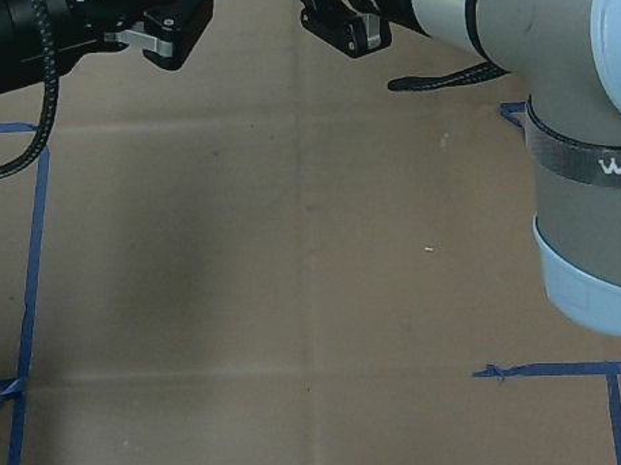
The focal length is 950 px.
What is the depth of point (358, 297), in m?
0.809
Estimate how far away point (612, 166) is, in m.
0.401
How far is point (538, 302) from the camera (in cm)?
80.0
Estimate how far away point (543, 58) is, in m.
0.397
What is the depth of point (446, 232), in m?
0.830
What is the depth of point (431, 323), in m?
0.799
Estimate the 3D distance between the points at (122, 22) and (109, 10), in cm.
1.0
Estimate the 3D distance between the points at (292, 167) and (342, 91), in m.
0.090
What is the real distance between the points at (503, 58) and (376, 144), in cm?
44.2
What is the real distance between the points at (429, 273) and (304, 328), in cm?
11.8
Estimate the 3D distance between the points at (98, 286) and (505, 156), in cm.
38.2
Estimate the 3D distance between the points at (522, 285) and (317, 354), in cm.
18.4
